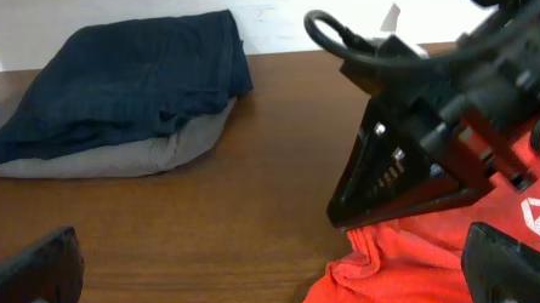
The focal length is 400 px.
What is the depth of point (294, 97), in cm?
50.0
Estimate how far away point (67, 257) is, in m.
0.088
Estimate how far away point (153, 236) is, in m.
0.321
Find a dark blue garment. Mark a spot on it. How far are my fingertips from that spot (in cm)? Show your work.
Where the fingertips would meet: pixel (272, 245), depth ≈ 9.5 cm
Dark blue garment: pixel (141, 74), depth ≈ 46.9 cm
Forward = object depth − fingertip depth = 46.9 − 9.5 = 37.4 cm
Right of the fingertips ≈ -16.0 cm
Down from the fingertips ≈ -7.2 cm
Straight-line distance = √(forward² + right² + down²) = √(37.4² + (-16.0)² + (-7.2)²) = 41.3 cm
